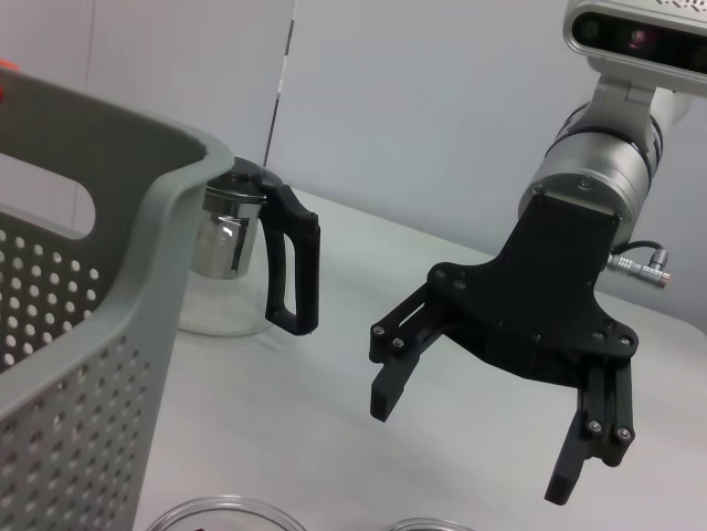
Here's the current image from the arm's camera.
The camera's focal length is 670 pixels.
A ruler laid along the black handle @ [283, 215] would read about 4.3 in.
